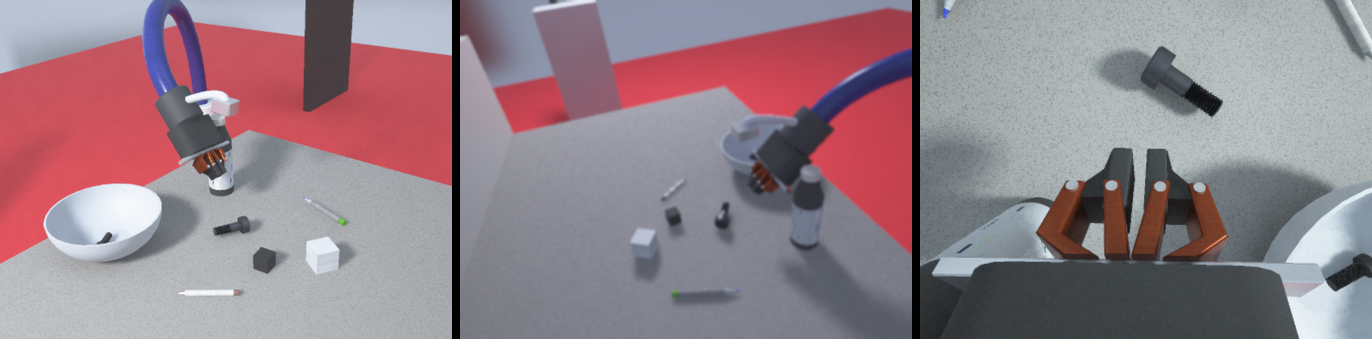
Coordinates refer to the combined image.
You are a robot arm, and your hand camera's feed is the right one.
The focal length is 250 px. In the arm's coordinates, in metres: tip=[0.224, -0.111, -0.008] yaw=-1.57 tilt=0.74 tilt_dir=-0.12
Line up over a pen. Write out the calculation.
Pen: pixel (1347, 9)
Where the gripper would land, going straight down: (1136, 150)
Gap right in the picture: about 0.174 m
Gap up in the picture: about 0.121 m
Picture right, in the arm's axes = (cos(yaw), sin(yaw)) = (cos(-1.57), sin(-1.57)) = (0.001, -1.000)
Picture up, in the arm's axes = (-sin(yaw), cos(yaw)) = (1.000, 0.001)
Move = gap right * picture right + gap up * picture up = 0.174 * (0.001, -1.000) + 0.121 * (1.000, 0.001) = (0.121, -0.174) m
New position = tip + move = (0.224, -0.111) + (0.121, -0.174) = (0.345, -0.285) m
Distance to move = sqrt(0.121^2 + (-0.174)^2) = 0.212 m
Lined up before the move (within 0.02 m)? 0.212 >= 0.02, so no
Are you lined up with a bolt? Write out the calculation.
Bolt: pixel (1178, 81)
Where the gripper would land, going straight down: (1136, 150)
Gap right in the picture: about 0.029 m
Gap up in the picture: about 0.053 m
Picture right, in the arm's axes = (cos(yaw), sin(yaw)) = (cos(-1.57), sin(-1.57)) = (0.001, -1.000)
Picture up, in the arm's axes = (-sin(yaw), cos(yaw)) = (1.000, 0.001)
Move = gap right * picture right + gap up * picture up = 0.029 * (0.001, -1.000) + 0.053 * (1.000, 0.001) = (0.053, -0.029) m
New position = tip + move = (0.224, -0.111) + (0.053, -0.029) = (0.277, -0.140) m
Distance to move = sqrt(0.053^2 + (-0.029)^2) = 0.060 m
Lined up (within 0.02 m)? 0.060 >= 0.02, so no
